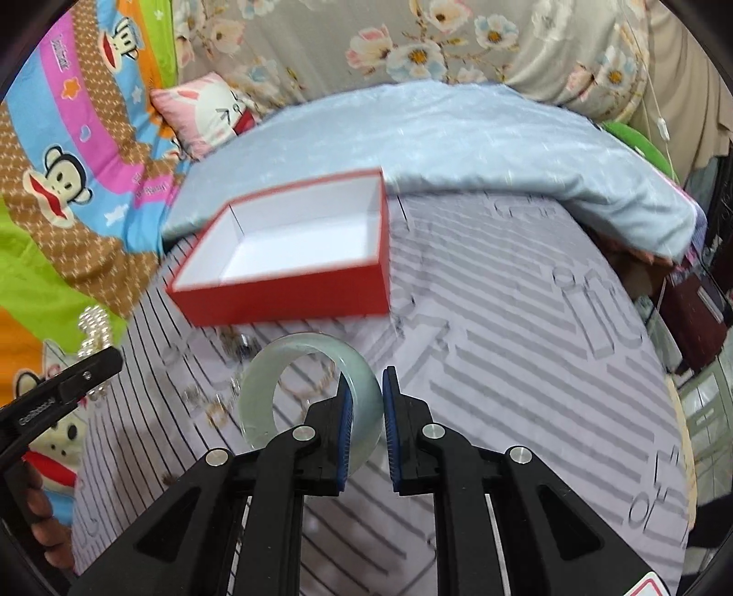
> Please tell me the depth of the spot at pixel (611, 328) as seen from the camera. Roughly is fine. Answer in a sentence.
The distance between the camera and the spot at pixel (611, 328) comes out to 196 mm.
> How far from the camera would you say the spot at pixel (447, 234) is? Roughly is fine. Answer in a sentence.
The distance from the camera to the spot at pixel (447, 234) is 317 mm.
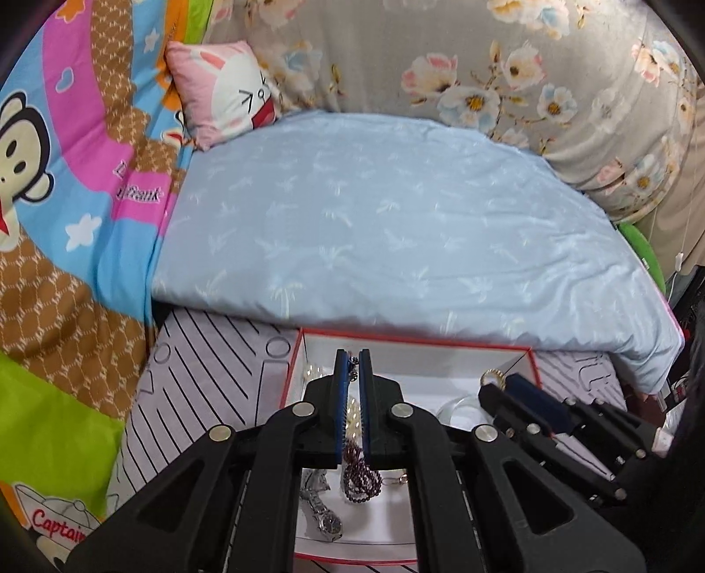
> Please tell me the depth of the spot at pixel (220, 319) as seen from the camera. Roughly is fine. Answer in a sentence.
The distance between the camera and the spot at pixel (220, 319) comes out to 294 mm.
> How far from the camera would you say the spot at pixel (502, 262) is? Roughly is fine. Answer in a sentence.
The distance from the camera to the spot at pixel (502, 262) is 364 mm.
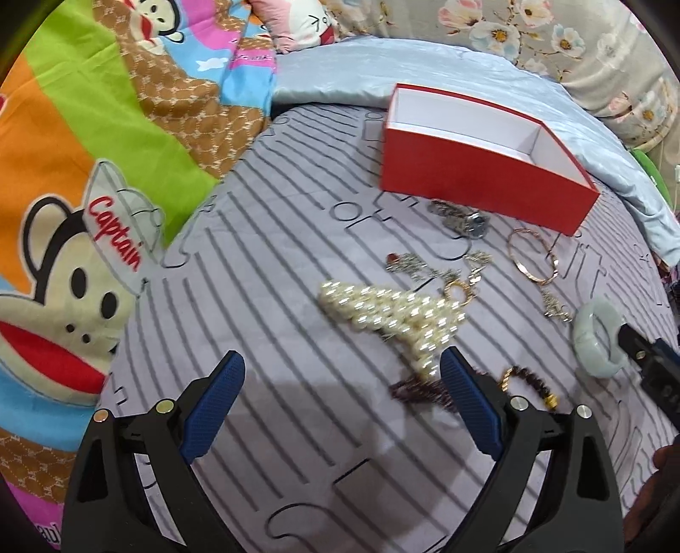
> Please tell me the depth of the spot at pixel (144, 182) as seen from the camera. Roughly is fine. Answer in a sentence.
The distance between the camera and the spot at pixel (144, 182) comes out to 202 mm.
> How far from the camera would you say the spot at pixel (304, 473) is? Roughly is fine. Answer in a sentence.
The distance from the camera to the spot at pixel (304, 473) is 117 mm.
